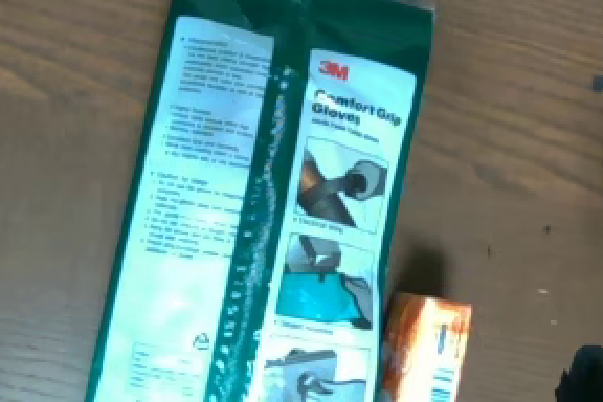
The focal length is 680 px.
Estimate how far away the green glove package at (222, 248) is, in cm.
33.2
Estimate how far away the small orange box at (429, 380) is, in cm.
31.7
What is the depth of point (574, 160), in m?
0.401
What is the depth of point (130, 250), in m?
0.319
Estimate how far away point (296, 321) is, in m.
0.318
